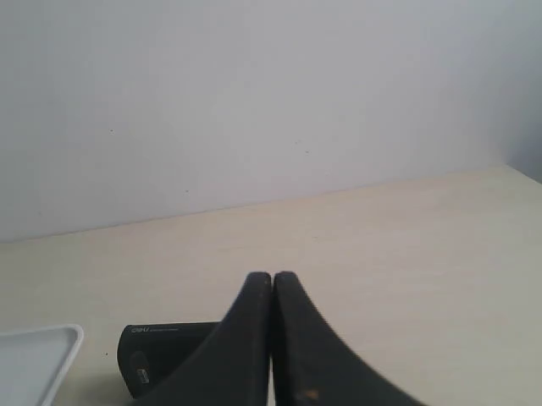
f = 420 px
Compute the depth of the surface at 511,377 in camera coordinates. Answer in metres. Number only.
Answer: 0.345
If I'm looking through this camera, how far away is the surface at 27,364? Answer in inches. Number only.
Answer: 17.1
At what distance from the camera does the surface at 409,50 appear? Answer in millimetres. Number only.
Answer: 623
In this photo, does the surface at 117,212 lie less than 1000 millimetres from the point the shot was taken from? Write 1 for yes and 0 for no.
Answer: 1
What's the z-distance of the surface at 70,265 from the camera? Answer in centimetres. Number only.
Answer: 61.4
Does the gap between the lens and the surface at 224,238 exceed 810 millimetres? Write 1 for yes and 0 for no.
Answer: 0
